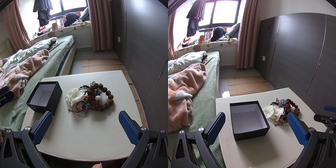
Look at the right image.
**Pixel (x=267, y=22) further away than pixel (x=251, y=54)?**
no

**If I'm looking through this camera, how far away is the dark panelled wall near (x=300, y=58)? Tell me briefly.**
Close to 69.0 cm.

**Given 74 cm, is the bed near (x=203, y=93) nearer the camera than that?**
yes

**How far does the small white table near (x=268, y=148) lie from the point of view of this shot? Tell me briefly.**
Maybe 17.7 cm.

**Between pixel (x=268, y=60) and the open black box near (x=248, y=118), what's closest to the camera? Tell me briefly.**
The open black box near (x=248, y=118) is closer.

